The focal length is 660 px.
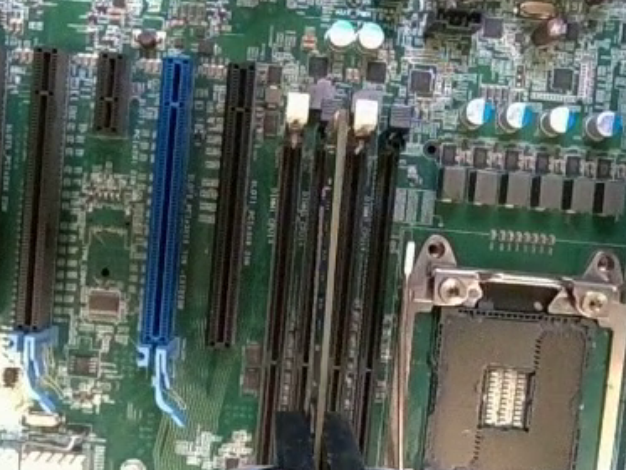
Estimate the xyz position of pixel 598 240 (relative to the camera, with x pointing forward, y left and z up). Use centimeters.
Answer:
(22.3, -9.3, -0.2)

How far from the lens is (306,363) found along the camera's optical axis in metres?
0.21

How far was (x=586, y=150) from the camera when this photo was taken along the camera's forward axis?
22.2 centimetres

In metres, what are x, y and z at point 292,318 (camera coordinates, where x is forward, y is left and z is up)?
(0.213, 0.007, -0.027)

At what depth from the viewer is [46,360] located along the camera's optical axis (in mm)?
210

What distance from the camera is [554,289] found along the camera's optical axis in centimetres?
22.1

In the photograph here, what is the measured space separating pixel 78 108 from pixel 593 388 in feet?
0.63

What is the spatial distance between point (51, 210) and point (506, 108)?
14.9cm

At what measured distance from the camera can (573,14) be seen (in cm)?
22.0

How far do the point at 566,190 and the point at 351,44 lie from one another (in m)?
0.08

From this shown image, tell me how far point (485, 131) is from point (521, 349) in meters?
0.07

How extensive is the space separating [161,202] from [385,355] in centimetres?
8.7

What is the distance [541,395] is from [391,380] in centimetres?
4.9

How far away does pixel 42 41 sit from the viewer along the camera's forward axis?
0.21 m

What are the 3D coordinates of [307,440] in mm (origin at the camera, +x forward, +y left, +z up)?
(135, 1, -42)

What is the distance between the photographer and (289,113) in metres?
0.20

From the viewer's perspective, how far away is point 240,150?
20.4 cm

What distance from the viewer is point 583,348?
22.3cm
